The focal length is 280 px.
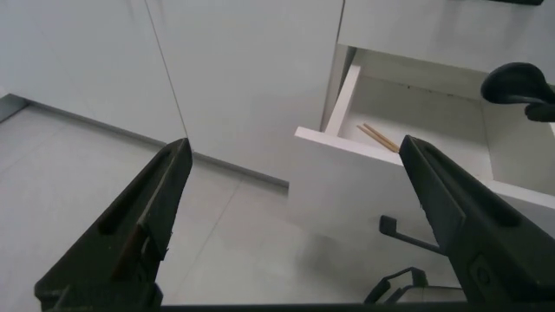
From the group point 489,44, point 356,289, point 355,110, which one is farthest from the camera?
point 356,289

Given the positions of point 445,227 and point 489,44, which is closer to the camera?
point 445,227

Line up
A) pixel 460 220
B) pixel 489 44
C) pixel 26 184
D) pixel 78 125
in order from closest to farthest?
pixel 460 220, pixel 489 44, pixel 26 184, pixel 78 125

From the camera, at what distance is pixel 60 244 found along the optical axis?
2.678 feet

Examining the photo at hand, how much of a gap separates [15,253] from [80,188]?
0.776ft

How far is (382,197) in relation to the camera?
361 mm

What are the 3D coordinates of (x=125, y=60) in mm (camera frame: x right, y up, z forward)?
(-374, 247, 717)

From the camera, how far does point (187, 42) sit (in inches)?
23.89

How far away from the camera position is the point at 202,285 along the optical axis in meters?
0.748

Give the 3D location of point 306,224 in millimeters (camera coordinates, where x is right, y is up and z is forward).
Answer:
(55, -112, 478)

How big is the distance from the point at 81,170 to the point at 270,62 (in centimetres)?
80.9

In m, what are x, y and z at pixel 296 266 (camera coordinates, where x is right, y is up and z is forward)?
(0.062, -0.297, 0.777)

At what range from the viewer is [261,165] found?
83.1 centimetres

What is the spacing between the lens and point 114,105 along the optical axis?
882 mm

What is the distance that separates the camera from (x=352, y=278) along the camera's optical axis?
75.6 cm

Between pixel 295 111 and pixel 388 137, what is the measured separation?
0.205 meters

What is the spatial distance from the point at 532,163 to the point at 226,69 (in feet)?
1.882

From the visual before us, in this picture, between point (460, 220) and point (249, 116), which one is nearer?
point (460, 220)

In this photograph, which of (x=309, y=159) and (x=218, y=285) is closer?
(x=309, y=159)

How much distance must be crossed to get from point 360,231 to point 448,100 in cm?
44.3

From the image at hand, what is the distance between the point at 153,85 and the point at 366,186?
622mm

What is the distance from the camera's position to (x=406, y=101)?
26.17 inches

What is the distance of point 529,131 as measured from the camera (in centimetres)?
45.2
